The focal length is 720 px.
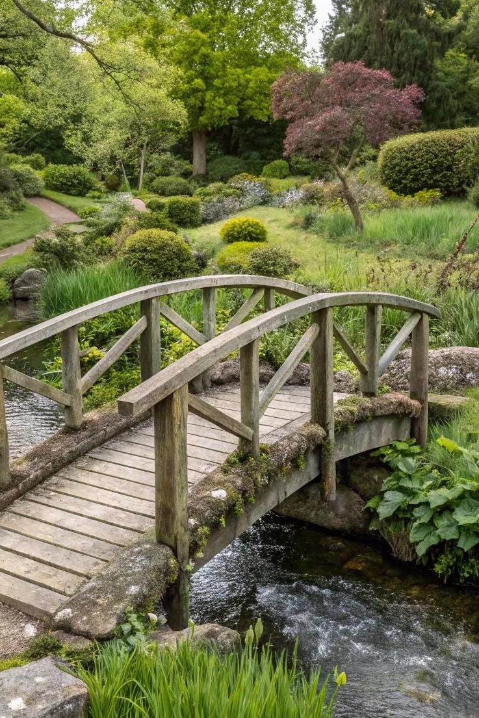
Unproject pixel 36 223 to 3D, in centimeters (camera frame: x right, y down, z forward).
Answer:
(-692, -463, 2435)

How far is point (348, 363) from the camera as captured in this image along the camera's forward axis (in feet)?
27.0

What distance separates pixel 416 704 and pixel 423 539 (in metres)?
1.54

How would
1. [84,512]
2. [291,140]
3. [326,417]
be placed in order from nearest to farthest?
[84,512] < [326,417] < [291,140]

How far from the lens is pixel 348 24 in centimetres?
2890

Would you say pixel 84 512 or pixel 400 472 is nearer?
pixel 84 512

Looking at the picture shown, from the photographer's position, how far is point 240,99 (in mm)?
31116

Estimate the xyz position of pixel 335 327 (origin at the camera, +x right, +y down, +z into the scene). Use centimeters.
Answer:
(79, -26, 594)

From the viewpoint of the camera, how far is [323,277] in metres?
10.8

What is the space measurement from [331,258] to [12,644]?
420 inches

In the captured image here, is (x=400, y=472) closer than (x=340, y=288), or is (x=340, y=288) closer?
(x=400, y=472)

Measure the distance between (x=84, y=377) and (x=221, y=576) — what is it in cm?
202

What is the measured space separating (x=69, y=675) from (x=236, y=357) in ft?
19.0

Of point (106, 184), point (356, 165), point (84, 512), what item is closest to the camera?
point (84, 512)

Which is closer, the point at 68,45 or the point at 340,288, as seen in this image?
the point at 340,288

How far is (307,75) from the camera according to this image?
53.1 ft

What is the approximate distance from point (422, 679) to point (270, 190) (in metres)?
22.3

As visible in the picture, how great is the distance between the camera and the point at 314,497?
267 inches

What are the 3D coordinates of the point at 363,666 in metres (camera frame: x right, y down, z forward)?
(0.80, 1.98, 4.61)

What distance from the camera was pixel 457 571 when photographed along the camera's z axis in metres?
5.65

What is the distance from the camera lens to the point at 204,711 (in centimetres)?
266

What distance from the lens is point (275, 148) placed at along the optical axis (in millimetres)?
33481

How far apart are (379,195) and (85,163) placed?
21.4 metres
